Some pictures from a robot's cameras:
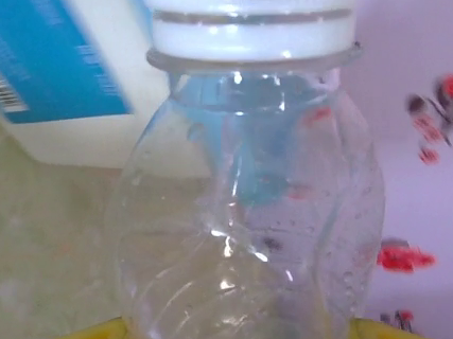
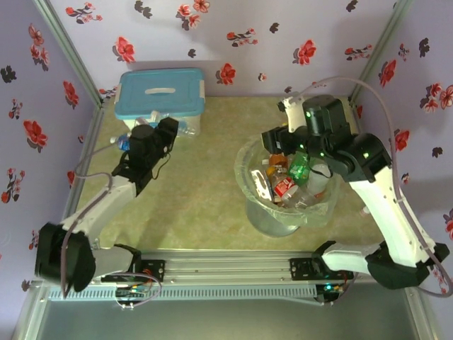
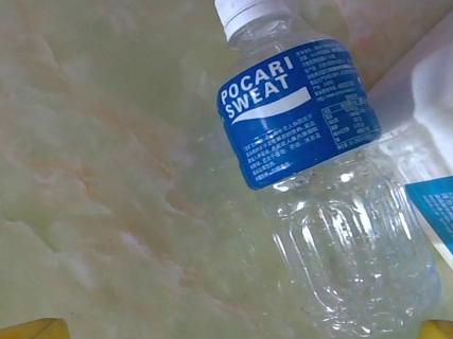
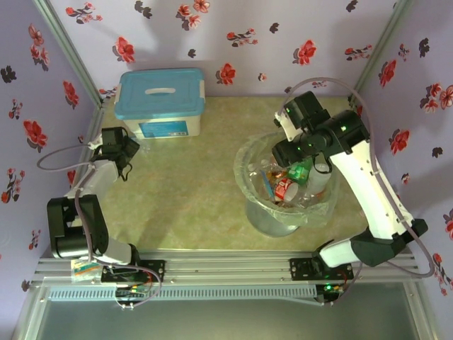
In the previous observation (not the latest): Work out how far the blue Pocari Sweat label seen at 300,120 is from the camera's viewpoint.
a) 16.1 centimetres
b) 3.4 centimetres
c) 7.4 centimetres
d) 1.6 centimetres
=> a
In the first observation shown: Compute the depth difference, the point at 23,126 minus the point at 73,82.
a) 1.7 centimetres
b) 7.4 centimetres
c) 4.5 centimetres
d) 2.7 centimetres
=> c
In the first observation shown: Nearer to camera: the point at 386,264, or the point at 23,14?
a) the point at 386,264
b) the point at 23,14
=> b
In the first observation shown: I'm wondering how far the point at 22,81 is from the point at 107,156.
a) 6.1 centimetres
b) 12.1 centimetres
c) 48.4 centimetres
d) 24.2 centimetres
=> a
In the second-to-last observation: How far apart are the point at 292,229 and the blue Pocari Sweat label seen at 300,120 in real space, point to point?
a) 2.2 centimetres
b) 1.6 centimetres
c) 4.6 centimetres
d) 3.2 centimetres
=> c
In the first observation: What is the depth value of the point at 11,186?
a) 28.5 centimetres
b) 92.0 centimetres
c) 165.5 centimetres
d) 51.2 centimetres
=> a
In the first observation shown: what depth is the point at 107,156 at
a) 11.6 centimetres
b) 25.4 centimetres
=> b
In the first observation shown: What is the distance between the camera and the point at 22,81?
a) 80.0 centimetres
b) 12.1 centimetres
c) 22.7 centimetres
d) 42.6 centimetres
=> c
